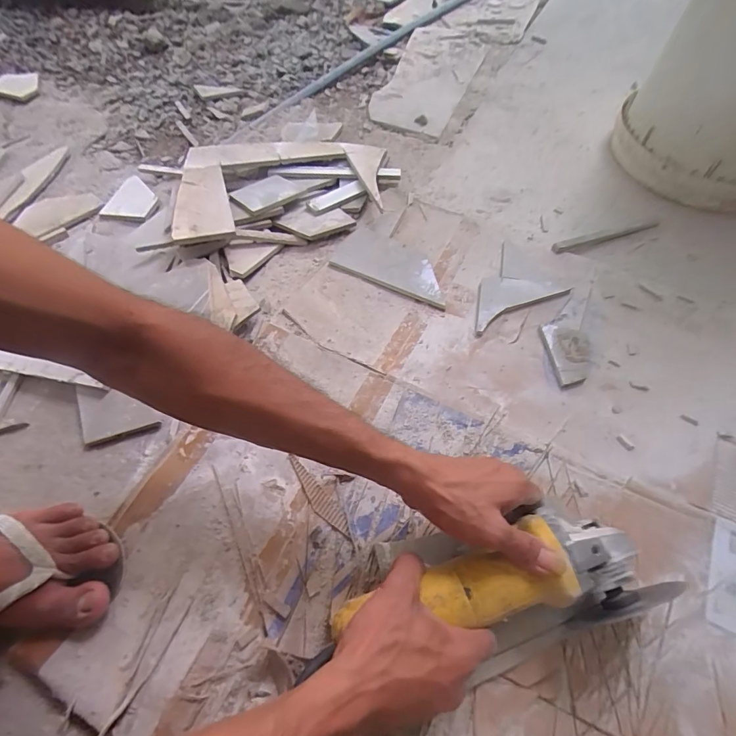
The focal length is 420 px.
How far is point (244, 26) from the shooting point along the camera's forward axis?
3.635 feet

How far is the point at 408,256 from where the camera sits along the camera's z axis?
0.643 meters

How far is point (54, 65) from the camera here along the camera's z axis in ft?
3.326

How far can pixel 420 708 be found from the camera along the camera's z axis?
0.281m

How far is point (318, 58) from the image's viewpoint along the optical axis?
3.497ft

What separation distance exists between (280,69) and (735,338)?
3.580 ft

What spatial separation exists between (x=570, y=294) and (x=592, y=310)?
0.037 metres

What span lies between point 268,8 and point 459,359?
122.0cm

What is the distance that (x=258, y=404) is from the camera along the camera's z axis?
0.320m

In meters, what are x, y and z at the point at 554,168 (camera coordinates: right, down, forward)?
(0.339, -0.362, 0.762)

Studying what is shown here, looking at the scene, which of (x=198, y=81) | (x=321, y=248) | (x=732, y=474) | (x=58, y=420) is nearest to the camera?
(x=732, y=474)

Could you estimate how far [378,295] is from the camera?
1.999 feet

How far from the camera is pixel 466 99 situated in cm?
89.5

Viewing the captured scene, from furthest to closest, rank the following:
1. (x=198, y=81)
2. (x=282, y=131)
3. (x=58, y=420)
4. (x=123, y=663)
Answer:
1. (x=198, y=81)
2. (x=282, y=131)
3. (x=58, y=420)
4. (x=123, y=663)

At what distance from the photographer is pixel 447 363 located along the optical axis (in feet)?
1.762

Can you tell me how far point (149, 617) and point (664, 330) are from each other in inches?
26.83

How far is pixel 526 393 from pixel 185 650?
441 mm

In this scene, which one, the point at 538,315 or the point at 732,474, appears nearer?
the point at 732,474

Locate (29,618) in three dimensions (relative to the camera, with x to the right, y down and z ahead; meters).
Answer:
(-0.299, 0.222, 0.371)

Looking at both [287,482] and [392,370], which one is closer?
[287,482]

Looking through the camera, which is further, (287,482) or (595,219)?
(595,219)

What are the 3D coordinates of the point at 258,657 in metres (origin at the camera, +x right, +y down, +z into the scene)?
(-0.098, 0.258, 0.374)

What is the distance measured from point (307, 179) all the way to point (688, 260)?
62.9 centimetres
